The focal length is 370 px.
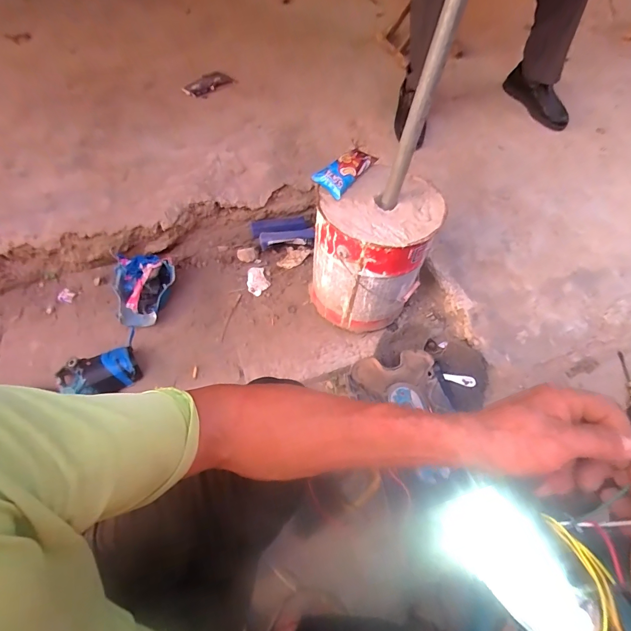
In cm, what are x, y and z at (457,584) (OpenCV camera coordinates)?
(19.9, 37.6, 51.3)

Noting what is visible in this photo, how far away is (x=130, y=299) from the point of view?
1.00 metres

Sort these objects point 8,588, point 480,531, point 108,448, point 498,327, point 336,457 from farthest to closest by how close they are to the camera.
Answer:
point 498,327, point 480,531, point 336,457, point 108,448, point 8,588

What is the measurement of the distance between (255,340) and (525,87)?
1.40 meters

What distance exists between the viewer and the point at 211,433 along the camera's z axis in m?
0.34

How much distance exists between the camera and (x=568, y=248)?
1123mm

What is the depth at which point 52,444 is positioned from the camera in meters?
0.23

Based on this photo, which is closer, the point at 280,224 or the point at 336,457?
the point at 336,457

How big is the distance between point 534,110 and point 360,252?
46.78 inches

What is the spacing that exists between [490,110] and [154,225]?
50.90 inches

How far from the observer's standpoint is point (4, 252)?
1052 mm

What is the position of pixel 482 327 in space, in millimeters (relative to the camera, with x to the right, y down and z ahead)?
(466, 33, 1021)

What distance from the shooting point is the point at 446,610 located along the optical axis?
0.51 metres

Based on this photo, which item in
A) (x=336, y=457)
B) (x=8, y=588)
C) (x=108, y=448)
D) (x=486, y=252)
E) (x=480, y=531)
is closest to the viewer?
(x=8, y=588)

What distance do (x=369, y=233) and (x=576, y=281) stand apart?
2.449 feet

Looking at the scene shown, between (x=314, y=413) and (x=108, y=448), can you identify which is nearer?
(x=108, y=448)

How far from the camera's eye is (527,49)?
1.30 meters

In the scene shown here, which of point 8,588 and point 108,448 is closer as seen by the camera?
point 8,588

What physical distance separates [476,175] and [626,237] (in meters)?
0.52

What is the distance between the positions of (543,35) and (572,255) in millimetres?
791

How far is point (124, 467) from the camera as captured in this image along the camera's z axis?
0.863ft

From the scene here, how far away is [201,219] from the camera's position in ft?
3.84

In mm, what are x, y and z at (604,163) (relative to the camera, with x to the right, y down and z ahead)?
(1040, -547, 1319)
